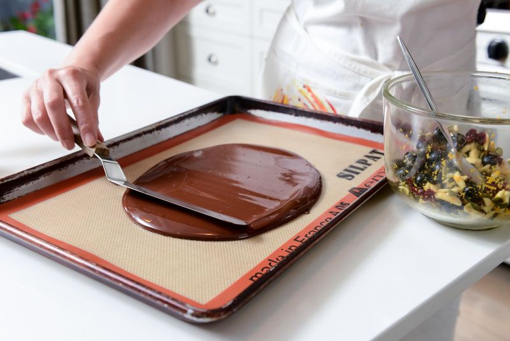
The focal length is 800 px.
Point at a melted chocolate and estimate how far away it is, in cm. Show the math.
Pixel: (225, 191)
Edge pixels: (124, 203), (319, 180)
Size in the image = sqrt((319 - 124)^2 + (203 - 180)^2) = 196 px
Physical size: about 24.6 cm
Depth = focal length * physical size / size in the image = 800 * 24.6 / 196 = 100.4 cm
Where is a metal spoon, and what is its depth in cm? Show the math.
Pixel: (433, 108)
Edge pixels: (396, 36), (477, 184)
Size in the image = sqrt((477 - 396)^2 + (184 - 36)^2) = 169 px
Physical size: about 19.4 cm
Depth = focal length * physical size / size in the image = 800 * 19.4 / 169 = 91.8 cm
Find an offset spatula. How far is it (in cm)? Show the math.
Pixel: (123, 181)
Edge pixels: (74, 142), (247, 225)
Size in the image = sqrt((247 - 74)^2 + (225 - 142)^2) = 192 px
Physical size: about 25.0 cm
Depth = focal length * physical size / size in the image = 800 * 25.0 / 192 = 104.2 cm
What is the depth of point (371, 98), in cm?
127.9
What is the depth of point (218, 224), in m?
0.919
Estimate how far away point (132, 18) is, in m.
1.296
